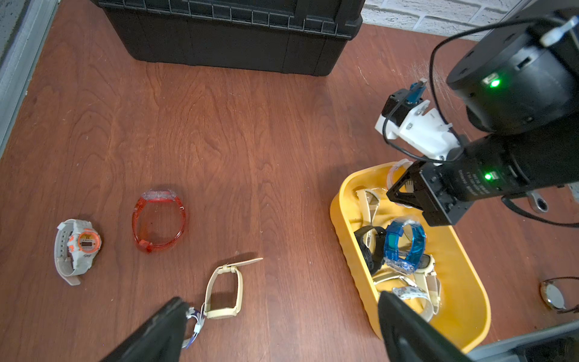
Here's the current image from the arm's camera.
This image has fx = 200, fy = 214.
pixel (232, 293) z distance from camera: 276 millimeters.
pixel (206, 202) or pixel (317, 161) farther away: Pixel (317, 161).
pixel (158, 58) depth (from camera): 364 millimeters.
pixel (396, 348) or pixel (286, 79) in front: Pixel (396, 348).
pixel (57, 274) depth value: 246 millimeters.
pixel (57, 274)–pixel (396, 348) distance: 365 millimeters.
